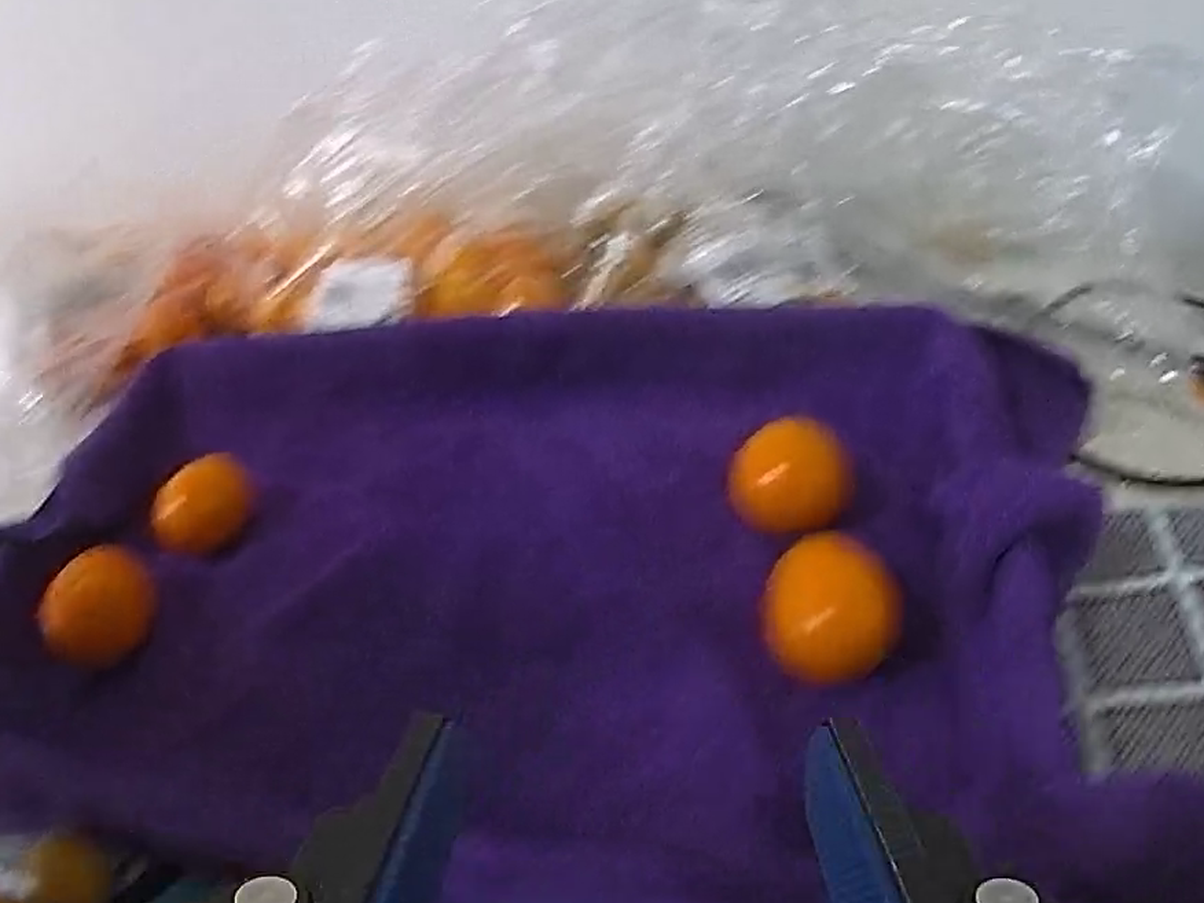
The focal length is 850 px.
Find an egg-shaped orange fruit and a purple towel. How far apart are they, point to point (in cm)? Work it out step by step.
Egg-shaped orange fruit: at (828, 593), depth ~ 19.9 cm
Purple towel: at (492, 531), depth ~ 26.7 cm
Difference in the image plane ~ 9.3 cm
Depth difference = 26.7 - 19.9 = 6.8 cm
Total distance = sqrt(difference in the image plane**2 + depth difference**2) = sqrt(9.3**2 + 6.8**2) = 11.5 cm
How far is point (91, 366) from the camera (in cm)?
32.6
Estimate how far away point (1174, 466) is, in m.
0.256
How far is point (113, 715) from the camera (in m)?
0.222
